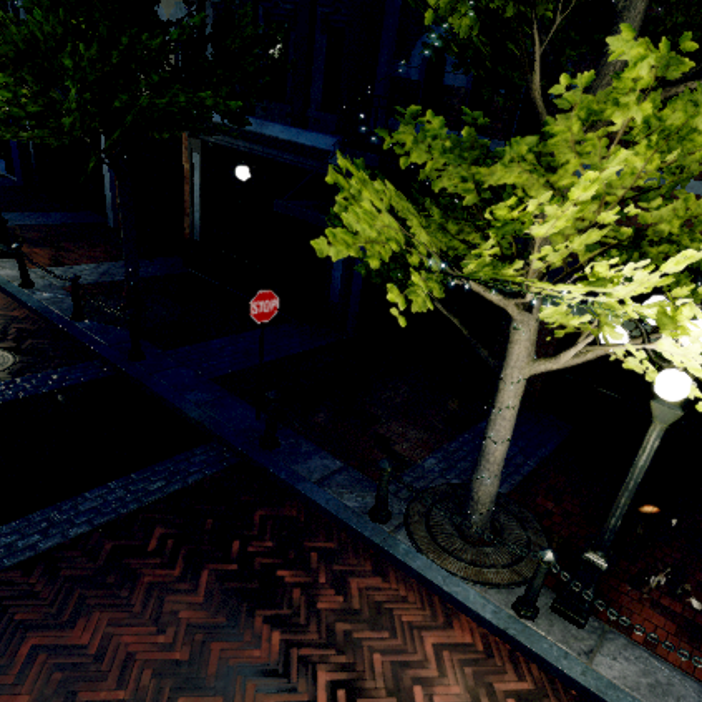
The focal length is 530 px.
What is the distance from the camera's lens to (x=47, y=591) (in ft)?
16.8

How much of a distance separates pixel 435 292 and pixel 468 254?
3.68 ft

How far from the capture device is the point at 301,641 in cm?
484

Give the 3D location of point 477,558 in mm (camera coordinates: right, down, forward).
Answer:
(1492, 2434, 5866)

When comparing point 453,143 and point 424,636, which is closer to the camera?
point 453,143

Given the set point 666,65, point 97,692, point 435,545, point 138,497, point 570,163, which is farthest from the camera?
point 138,497

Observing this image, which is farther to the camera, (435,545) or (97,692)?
(435,545)

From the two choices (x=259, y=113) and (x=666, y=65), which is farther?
(x=259, y=113)

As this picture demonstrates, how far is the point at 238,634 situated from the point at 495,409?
11.2ft

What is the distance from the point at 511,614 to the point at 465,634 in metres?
0.55

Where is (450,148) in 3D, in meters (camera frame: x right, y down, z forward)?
(0.75, -1.44, 3.97)

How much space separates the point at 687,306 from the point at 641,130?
1242 millimetres

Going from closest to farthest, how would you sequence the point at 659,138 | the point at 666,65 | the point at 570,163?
the point at 666,65
the point at 659,138
the point at 570,163

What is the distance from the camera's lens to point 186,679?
4.41 m

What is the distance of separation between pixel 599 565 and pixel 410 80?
8562mm

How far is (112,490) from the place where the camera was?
6.51 metres

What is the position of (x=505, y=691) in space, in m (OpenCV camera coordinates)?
(1.45, 3.18, 4.52)

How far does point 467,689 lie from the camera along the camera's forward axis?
4512 mm

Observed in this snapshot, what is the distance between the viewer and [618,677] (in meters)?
4.59

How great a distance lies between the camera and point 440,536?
20.1 ft

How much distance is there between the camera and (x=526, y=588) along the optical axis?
5.14 metres

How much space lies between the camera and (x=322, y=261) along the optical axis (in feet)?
39.6

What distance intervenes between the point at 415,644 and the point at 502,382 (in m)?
2.78
